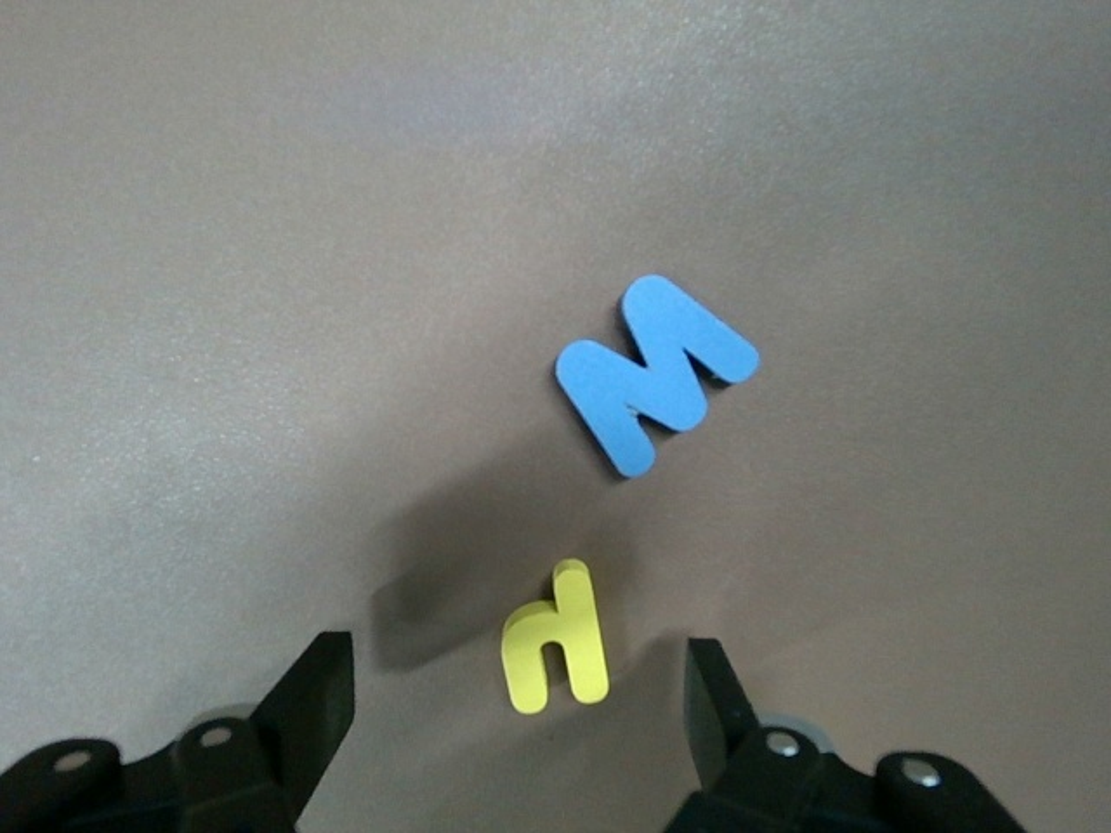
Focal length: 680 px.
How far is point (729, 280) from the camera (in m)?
0.145
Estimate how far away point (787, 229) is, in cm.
14.4
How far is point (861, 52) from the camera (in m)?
0.137
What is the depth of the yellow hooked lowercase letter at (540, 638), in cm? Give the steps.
Physical span ≈ 2.3 cm
Edge pixels: (500, 645), (599, 628)
Span in the image = √((599 − 500)² + (645 − 628)²) = 100 px
Depth = focal length × physical span / span in the image = 680 × 2.3 / 100 = 15.6 cm
